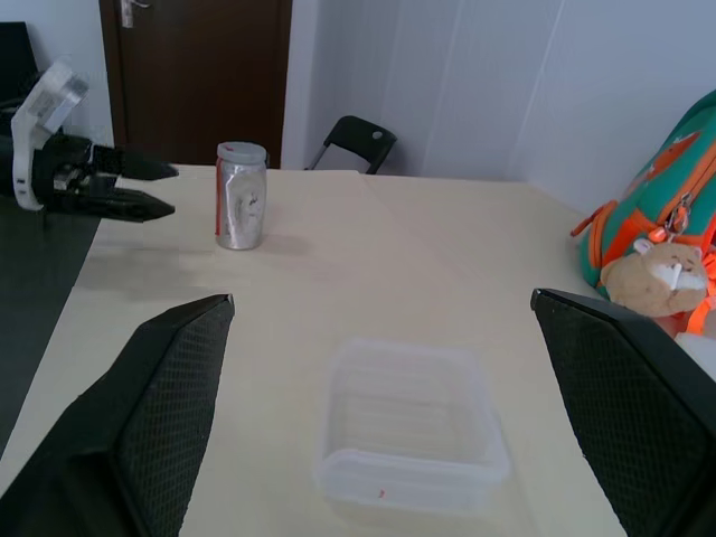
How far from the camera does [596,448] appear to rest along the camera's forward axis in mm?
77

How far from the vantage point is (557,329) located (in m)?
0.092

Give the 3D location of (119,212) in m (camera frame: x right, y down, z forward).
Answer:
(-0.202, -0.046, 0.380)

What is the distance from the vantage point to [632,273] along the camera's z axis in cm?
46.9

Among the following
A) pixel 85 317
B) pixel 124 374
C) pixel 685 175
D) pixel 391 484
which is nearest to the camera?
pixel 124 374

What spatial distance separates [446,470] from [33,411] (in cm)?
26.2

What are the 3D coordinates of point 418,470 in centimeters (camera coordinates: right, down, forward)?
(3.6, 11.2, 23.9)

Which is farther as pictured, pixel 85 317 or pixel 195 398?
pixel 85 317

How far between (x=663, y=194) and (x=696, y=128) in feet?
0.326

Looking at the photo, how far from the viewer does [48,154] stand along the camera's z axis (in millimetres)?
348

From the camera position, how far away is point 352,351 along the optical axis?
327mm

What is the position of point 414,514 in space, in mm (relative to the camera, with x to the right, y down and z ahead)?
(36, 146, 257)

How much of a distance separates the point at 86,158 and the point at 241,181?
0.143 metres

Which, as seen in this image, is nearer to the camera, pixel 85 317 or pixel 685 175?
pixel 85 317

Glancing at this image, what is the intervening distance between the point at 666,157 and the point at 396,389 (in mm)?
479

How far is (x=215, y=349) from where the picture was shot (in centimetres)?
9.0

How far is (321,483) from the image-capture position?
0.263m

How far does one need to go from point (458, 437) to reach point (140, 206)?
12.58 inches

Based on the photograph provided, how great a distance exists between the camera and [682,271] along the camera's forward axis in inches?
17.85

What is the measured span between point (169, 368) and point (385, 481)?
0.728ft

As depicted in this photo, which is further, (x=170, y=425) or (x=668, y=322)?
(x=668, y=322)

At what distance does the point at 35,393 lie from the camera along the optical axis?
296mm

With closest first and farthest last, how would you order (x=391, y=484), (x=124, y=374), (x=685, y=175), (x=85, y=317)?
(x=124, y=374) → (x=391, y=484) → (x=85, y=317) → (x=685, y=175)
